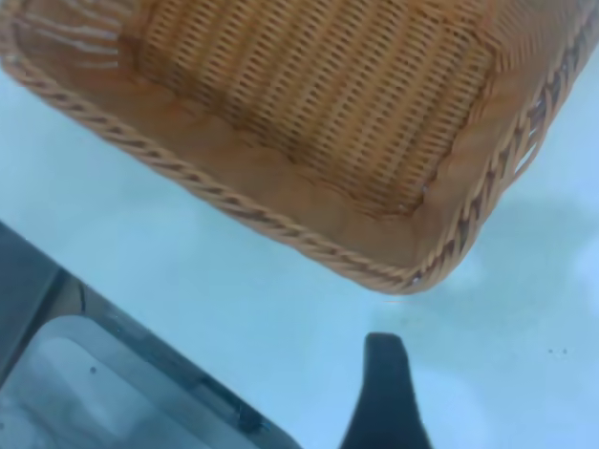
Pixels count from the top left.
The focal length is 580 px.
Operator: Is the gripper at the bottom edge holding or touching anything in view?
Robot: No, the dark finger at the bottom edge isn't seen holding or touching anything.
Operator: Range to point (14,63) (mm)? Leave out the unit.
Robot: 330
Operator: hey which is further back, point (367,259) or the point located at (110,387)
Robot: point located at (110,387)
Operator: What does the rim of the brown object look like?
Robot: The rim has a twisted, braided pattern running along it.
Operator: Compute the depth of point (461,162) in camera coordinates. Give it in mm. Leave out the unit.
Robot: 327
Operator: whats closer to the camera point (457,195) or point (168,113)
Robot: point (457,195)
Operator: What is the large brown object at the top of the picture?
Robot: A wicker basket
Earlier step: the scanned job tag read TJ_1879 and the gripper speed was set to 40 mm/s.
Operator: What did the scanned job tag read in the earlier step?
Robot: The scanned job tag read TJ_1879.
